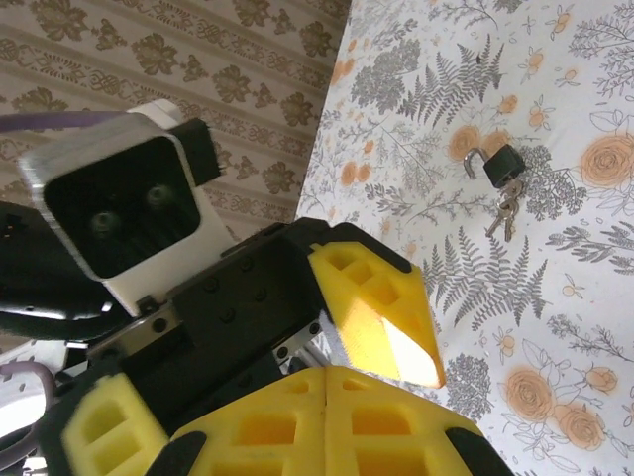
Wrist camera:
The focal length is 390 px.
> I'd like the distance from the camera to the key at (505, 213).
359 millimetres
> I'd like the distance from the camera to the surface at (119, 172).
118 millimetres
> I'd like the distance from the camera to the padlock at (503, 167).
355 millimetres
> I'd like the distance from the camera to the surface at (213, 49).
686 millimetres
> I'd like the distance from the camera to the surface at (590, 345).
281 millimetres
